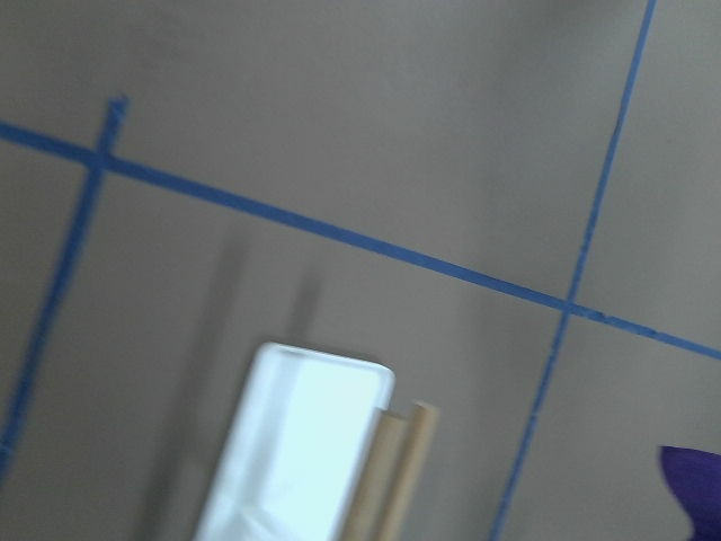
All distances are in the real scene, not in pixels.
A straight line from pixel (608, 163) to pixel (189, 127) would be 14.7 inches long.
Looking through the camera, pixel (385, 29) is about 14.9 inches away.
A string stretched from pixel (122, 43) to pixel (327, 277) would measure 7.7 inches.
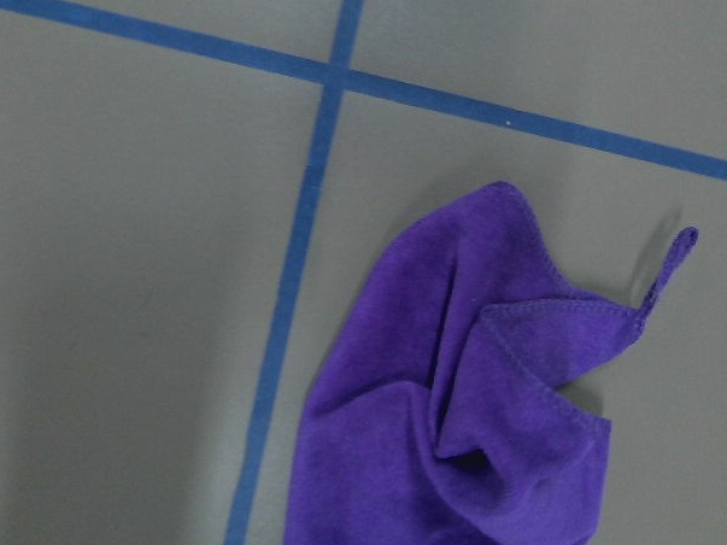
A straight line from pixel (668, 365) to pixel (324, 359) would be 7.0 inches long.
Looking through the camera, pixel (261, 393) is about 10.6 inches away.
A string stretched from pixel (261, 393) to pixel (568, 412) would measure 5.5 inches.
